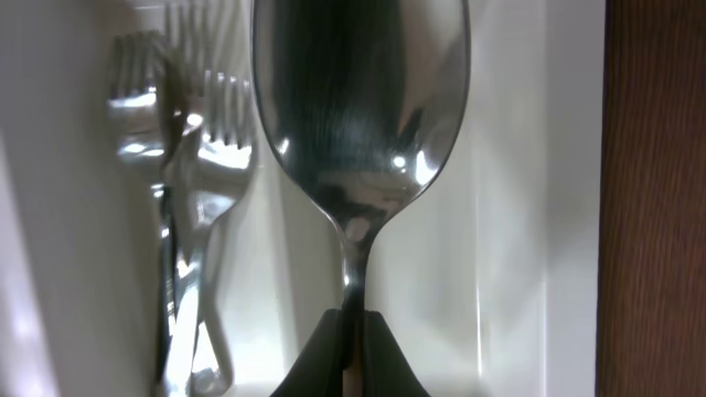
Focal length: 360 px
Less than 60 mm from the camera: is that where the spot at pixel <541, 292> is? no
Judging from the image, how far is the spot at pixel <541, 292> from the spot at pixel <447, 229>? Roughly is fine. around 56 mm
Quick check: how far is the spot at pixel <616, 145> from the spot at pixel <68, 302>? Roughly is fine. around 267 mm
